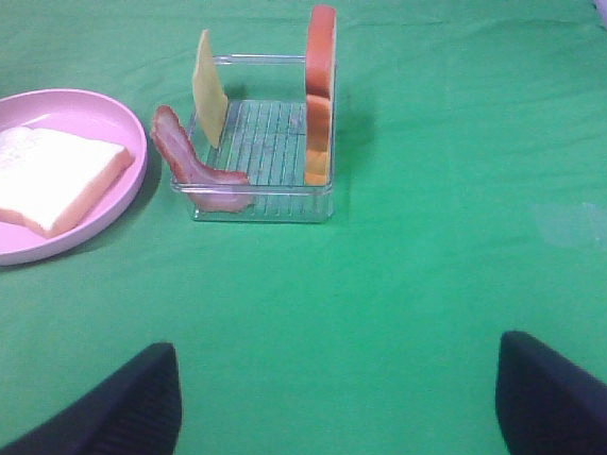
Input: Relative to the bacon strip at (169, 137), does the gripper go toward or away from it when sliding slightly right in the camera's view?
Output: away from
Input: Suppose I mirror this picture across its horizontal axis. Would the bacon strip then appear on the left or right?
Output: left
